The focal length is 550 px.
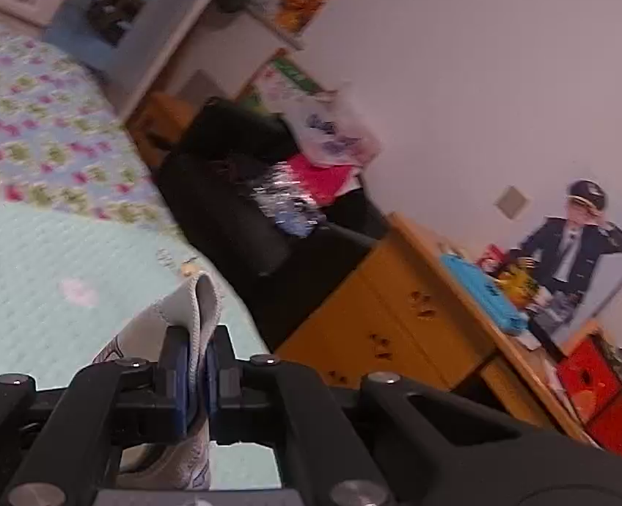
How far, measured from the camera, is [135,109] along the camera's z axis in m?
2.404

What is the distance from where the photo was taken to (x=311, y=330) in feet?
4.897

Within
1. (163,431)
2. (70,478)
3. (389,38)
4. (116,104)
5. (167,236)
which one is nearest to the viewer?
(70,478)

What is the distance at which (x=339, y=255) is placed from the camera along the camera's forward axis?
1.423 metres

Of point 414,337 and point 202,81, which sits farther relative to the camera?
point 202,81

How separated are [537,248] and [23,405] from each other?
1801mm

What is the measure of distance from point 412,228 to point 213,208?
0.579m

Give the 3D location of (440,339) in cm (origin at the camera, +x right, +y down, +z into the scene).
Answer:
(31.8, 21.0, 129.4)

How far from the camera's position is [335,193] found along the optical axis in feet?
6.340

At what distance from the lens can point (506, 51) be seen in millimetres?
1835

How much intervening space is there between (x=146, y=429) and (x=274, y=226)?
63.44 inches

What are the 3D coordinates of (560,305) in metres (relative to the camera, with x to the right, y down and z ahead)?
(0.777, 0.172, 1.563)

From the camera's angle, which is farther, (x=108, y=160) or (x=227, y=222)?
(x=227, y=222)

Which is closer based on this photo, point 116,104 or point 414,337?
point 414,337

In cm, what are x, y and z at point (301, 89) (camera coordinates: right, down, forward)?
(-2.7, -64.0, 209.2)

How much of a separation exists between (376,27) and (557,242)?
1164mm

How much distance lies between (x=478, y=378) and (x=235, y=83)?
6.190ft

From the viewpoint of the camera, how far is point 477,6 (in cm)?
191.0

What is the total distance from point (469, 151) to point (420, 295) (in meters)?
0.763

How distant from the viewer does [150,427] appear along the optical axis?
10.1 cm

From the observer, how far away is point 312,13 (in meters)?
2.370

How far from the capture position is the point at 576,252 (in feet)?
5.314

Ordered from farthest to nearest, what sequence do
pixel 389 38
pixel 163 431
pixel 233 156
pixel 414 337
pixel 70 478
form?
pixel 389 38, pixel 233 156, pixel 414 337, pixel 163 431, pixel 70 478
